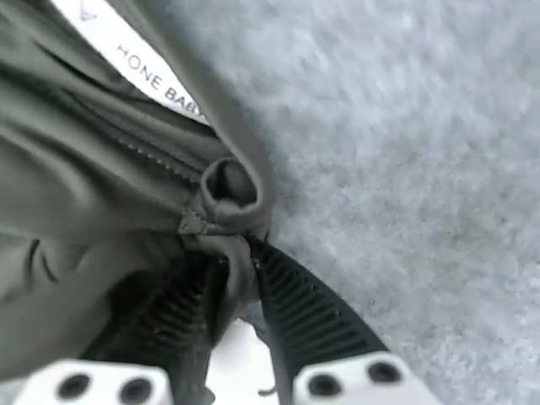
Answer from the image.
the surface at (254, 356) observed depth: 12.6 cm
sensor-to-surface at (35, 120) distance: 10.7 cm
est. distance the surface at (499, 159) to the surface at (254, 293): 8.9 cm
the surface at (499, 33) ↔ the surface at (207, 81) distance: 8.3 cm
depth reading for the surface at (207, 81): 10.7 cm
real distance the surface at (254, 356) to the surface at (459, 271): 8.0 cm
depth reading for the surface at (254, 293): 12.2 cm
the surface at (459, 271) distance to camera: 14.1 cm
